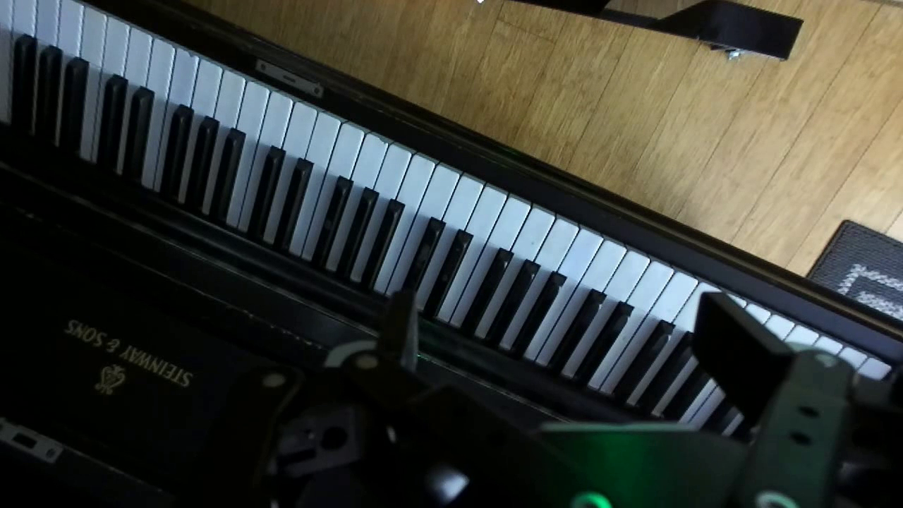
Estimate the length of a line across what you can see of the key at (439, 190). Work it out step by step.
Real size ≈ 4.9 cm
Opposite edges: (429, 216), (449, 168)
Size in pixels = √((449 − 429)² + (216 − 168)²) = 52 px
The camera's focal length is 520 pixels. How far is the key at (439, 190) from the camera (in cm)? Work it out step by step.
Distance = focal length × real size / size in pixels = 520 × 4.9 / 52 = 49.0 cm
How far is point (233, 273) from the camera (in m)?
0.486
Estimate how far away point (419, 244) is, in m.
0.501
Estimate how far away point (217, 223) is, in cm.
52.3
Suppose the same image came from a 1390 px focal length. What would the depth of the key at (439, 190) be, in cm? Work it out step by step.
Distance = focal length × real size / size in pixels = 1390 × 4.9 / 52 = 131.0 cm
